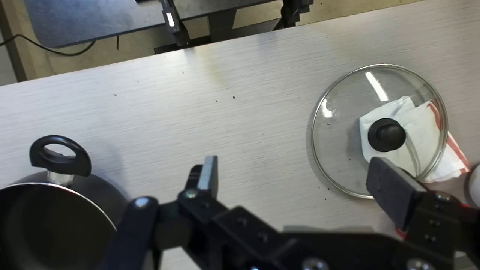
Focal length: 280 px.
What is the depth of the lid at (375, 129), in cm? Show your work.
Physical size ≈ 26.3 cm
Opposite edges: (313, 151), (444, 106)
Apparent size = √((444 - 313)² + (151 - 106)²) = 139 px
Distance = focal length × physical size / apparent size = 280 × 26.3 / 139 = 53.0 cm
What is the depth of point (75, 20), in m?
0.438
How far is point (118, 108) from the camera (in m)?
0.486
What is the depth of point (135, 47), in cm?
129.7
